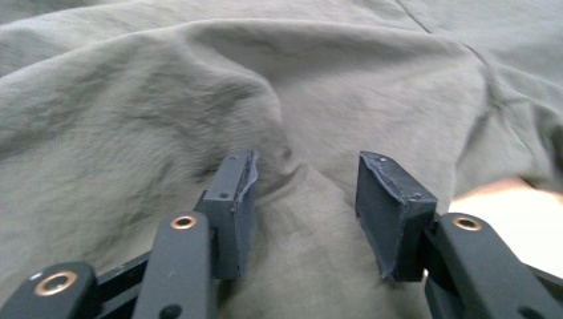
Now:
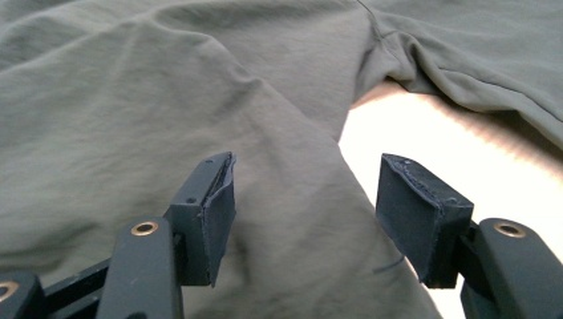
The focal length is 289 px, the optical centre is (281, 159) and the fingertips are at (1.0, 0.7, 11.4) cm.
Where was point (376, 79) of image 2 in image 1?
[496, 176]
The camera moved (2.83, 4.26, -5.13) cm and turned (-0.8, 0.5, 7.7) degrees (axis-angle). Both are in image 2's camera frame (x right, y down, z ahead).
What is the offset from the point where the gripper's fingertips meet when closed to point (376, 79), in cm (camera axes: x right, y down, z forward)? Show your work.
Same point in image 1: (496, 176)
Lens distortion: small
With the camera's turn undone = (496, 176) rotated by (0.8, -0.5, -7.7) degrees = (492, 143)
Disparity in x = 492 - 376 = 116 px
Pixels from centre = 492 - 281 = 211 px
Depth = (focal length × move right - pixels from centre × move ahead) / disparity = (289 × 2.83 - 211 × (-5.13)) / 116 = (817.87 - (-1082.43)) / 116 = 1900.3 / 116 = 16.4 cm
Right of the camera = (x - centre x) × depth / focal length = (376 - 281) × 16.4 / 289 = 5.4 cm
Down from the camera = (y - centre y) × depth / focal length = (79 - 159) × 16.4 / 289 = -4.5 cm
From the fingertips = (right, down, depth) - fingertips = (5.4, -4.5, 16.4) - (1.0, 0.7, 11.4) = (4.4, -5.2, 5.0) cm
Between the fingers? no
